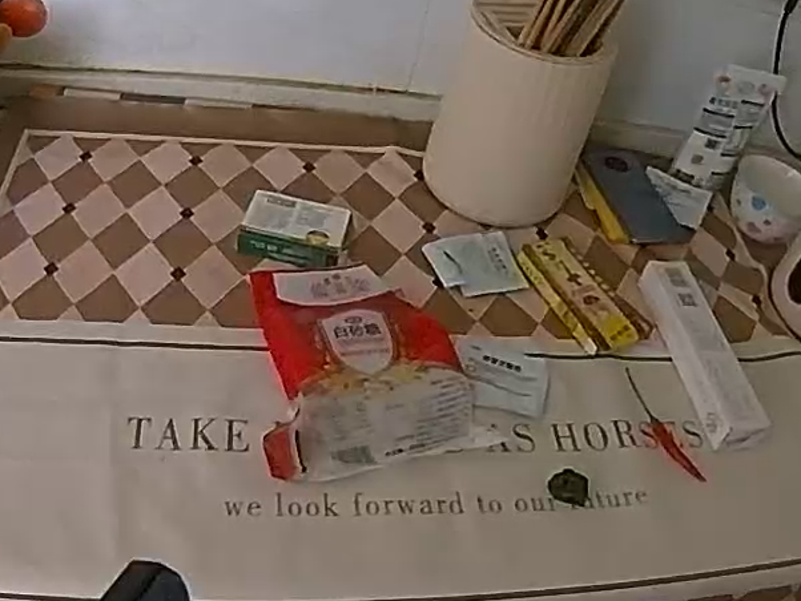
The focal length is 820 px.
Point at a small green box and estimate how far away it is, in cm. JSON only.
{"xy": [294, 226], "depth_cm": 72.5}
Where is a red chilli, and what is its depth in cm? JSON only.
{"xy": [673, 452], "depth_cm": 67.6}
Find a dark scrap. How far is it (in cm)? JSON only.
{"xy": [567, 485], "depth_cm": 61.2}
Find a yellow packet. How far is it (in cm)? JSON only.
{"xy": [580, 297], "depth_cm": 76.2}
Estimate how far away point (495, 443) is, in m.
0.633
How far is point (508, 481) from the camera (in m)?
0.613
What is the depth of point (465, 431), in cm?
63.0
